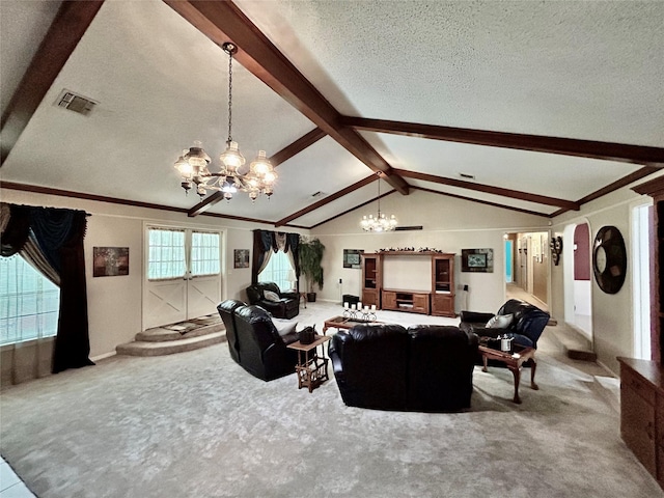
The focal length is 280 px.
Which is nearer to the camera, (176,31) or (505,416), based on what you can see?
(176,31)

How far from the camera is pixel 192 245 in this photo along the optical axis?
21.3ft

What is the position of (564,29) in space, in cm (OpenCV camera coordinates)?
(124, -117, 147)

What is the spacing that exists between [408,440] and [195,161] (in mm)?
3119

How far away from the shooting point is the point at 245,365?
14.1 feet

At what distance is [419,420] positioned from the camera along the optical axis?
2.91 metres

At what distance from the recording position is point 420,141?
3986 mm

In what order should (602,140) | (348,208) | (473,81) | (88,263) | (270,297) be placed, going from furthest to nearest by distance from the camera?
1. (348,208)
2. (270,297)
3. (88,263)
4. (602,140)
5. (473,81)

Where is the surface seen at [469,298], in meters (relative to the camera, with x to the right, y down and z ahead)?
(3.82, 1.37, 7.69)

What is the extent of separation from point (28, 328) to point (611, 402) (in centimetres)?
764

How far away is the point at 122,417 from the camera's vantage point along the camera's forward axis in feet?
9.88

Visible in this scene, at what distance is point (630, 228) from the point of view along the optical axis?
11.2ft

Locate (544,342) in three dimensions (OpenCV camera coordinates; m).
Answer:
(4.12, 1.82, 5.37)

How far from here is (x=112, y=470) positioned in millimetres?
2258

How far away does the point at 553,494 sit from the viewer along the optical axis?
197 cm

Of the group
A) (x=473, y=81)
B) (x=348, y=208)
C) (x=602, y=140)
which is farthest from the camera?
(x=348, y=208)

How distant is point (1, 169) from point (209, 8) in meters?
3.86

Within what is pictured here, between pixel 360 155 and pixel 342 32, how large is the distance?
9.89 feet

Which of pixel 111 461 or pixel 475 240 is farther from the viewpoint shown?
pixel 475 240

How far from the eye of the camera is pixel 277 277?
8.98 meters

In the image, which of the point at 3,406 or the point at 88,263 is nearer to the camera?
the point at 3,406

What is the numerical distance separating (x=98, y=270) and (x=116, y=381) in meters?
2.00

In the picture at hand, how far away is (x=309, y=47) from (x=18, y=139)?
3.49 m
